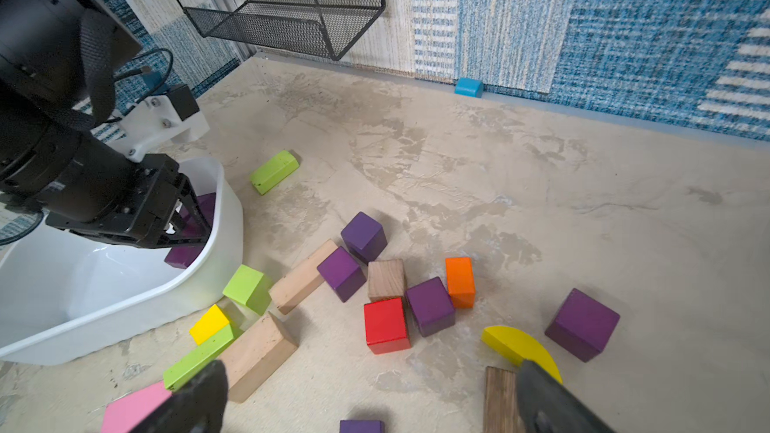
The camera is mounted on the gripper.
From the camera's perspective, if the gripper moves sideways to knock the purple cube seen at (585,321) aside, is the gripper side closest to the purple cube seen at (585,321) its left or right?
right
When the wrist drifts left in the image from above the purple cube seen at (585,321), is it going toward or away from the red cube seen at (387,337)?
toward
